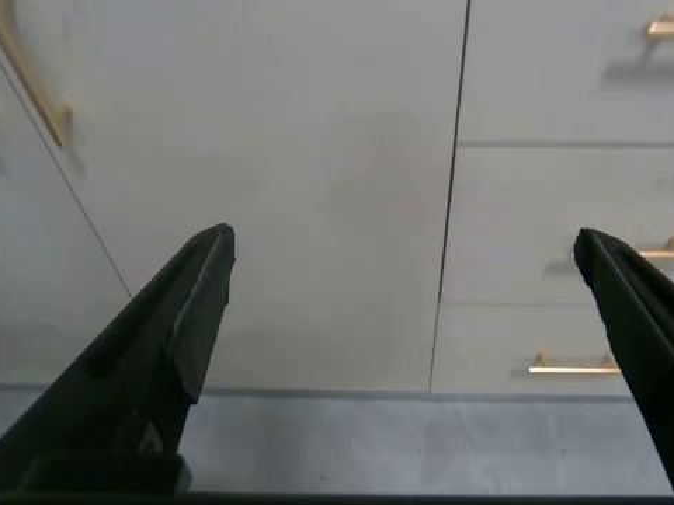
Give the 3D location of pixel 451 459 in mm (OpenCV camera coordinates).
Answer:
(182, 327, 707)

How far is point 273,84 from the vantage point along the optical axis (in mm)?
377

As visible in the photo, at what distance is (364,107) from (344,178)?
0.076 m

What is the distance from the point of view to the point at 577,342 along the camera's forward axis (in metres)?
0.586

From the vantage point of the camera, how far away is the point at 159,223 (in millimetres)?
505

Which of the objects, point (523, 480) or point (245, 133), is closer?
point (245, 133)

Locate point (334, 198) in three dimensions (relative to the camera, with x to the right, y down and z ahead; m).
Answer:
(-0.001, -0.053, 0.452)

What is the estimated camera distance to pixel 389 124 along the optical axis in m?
0.389

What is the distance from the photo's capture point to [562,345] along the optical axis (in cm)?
59.3

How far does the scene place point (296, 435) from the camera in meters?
0.763

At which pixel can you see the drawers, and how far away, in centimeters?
(601,211), 43.3 centimeters

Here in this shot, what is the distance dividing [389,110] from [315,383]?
1.565ft

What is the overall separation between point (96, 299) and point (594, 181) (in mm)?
610

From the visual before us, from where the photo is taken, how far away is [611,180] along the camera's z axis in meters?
0.408

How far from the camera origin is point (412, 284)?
0.529 m

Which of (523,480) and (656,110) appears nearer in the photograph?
(656,110)

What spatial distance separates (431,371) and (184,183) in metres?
0.434
